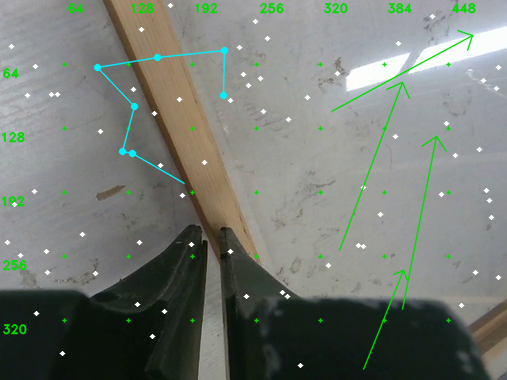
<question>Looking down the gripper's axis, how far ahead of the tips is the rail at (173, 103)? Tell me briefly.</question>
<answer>About 3 cm.</answer>
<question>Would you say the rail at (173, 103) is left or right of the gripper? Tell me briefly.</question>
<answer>Left for the rail at (173, 103).</answer>
